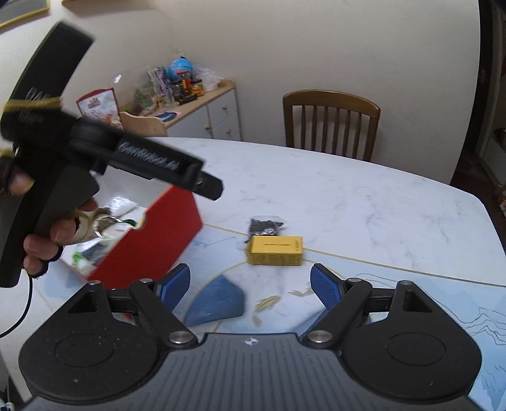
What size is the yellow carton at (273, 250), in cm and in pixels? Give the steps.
Physical size ≈ 7.5 cm
Edges: (247, 250), (302, 251)
Size in the image = √((302 − 247)² + (251 − 250)²) = 55 px
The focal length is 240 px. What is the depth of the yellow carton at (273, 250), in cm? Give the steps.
Distance from the camera = focal length × physical size ÷ size in the image = 240 × 7.5 ÷ 55 = 32.7 cm
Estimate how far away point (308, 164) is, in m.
0.52
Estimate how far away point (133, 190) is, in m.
0.43
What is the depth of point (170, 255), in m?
0.34
